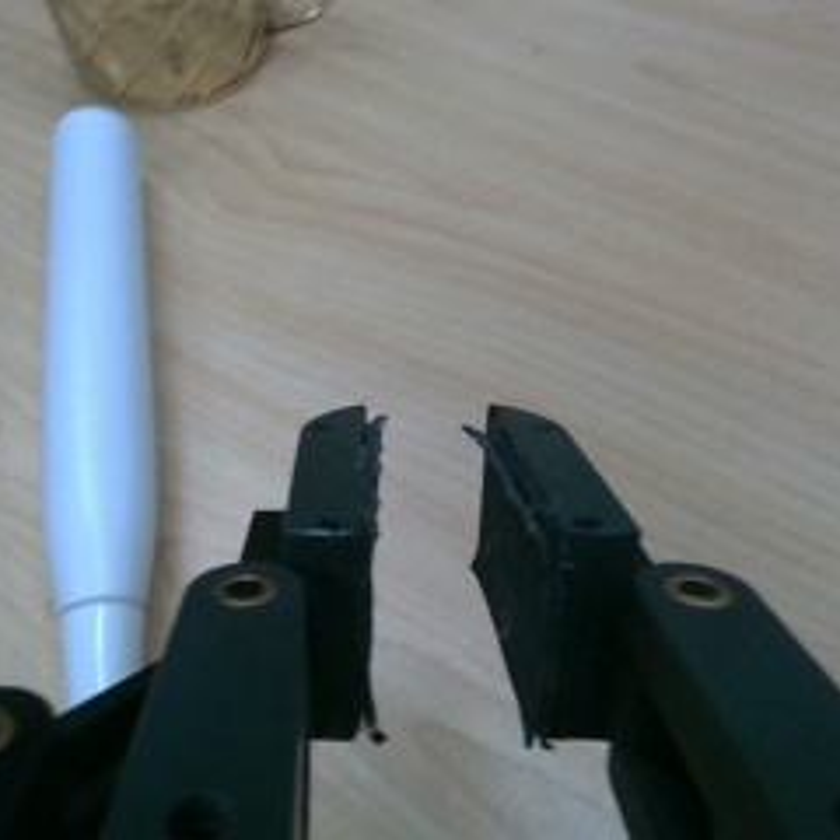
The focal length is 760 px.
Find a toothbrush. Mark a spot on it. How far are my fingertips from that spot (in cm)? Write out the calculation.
Where the fingertips would meet: pixel (422, 463), depth ≈ 11.2 cm
Toothbrush: pixel (99, 369), depth ≈ 17.2 cm
Ahead = object depth - fingertip depth = 17.2 - 11.2 = 6.0 cm
Right of the fingertips ≈ -6.8 cm
Down from the fingertips ≈ -1.8 cm
Distance = sqrt(ahead^2 + right^2 + down^2) = sqrt(6.0^2 + (-6.8)^2 + (-1.8)^2) = 9.2 cm
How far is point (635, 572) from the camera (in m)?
0.07
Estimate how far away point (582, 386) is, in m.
0.19
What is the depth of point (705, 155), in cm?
23.2
